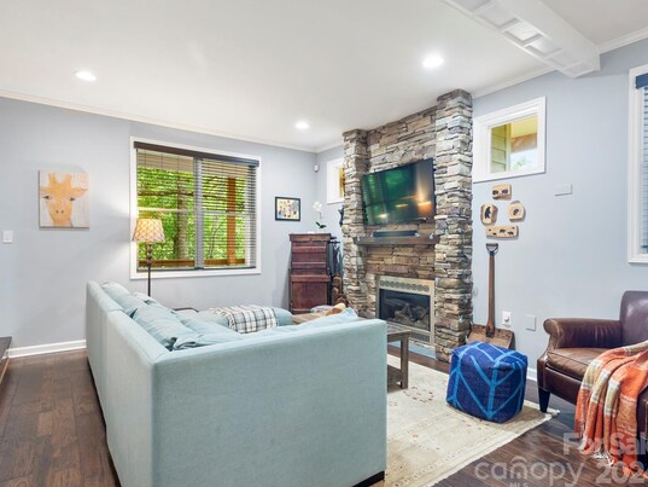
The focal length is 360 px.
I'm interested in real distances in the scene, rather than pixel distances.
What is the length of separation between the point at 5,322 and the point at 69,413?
6.10ft

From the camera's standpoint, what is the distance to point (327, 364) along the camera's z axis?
1.54 metres

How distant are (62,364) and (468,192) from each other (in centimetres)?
435

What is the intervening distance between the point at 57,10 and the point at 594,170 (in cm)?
404

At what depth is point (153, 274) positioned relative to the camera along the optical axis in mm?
4341

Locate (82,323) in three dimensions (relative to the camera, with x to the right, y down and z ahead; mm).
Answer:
(-2684, 885, 3873)

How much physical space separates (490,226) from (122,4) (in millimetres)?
3490

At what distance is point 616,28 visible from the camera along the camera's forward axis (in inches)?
109

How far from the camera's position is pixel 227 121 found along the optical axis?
447 cm

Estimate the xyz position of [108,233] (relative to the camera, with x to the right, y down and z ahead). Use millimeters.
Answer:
(-2492, -110, 4042)

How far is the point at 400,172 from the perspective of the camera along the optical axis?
4.36 metres

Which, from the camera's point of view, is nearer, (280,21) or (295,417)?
(295,417)

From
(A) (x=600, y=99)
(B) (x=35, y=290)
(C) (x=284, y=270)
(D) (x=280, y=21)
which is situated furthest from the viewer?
(C) (x=284, y=270)

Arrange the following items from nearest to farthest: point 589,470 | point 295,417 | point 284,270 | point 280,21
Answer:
point 295,417 → point 589,470 → point 280,21 → point 284,270

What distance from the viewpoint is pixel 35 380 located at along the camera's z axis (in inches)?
116

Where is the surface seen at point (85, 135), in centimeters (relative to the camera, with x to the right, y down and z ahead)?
(-267, -120, 391)

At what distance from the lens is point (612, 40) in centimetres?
290

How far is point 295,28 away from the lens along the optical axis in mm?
2581

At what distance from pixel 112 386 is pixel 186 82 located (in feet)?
9.16

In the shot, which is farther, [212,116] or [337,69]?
[212,116]

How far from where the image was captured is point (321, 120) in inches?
178

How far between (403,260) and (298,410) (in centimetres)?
323
